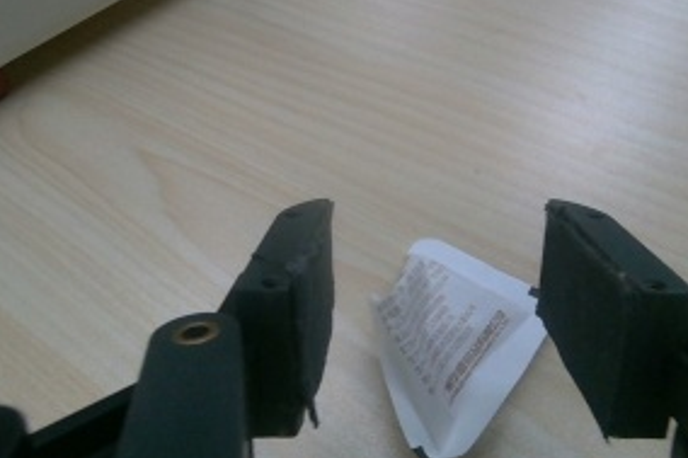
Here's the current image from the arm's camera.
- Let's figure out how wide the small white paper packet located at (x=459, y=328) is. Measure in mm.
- roughly 45 mm
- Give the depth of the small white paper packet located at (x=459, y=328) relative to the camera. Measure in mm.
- roughly 146 mm
